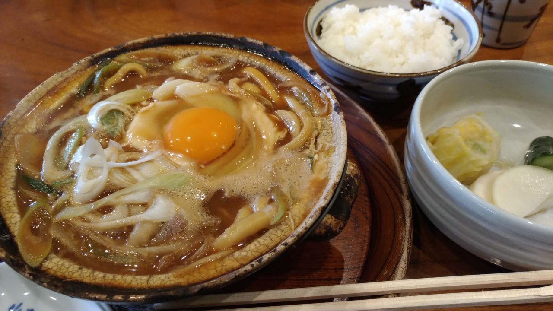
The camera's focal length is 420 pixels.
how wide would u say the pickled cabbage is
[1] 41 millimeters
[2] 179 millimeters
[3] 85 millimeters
1
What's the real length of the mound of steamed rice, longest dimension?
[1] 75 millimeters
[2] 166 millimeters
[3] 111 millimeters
3
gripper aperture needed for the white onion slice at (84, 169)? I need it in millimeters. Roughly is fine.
16 millimeters
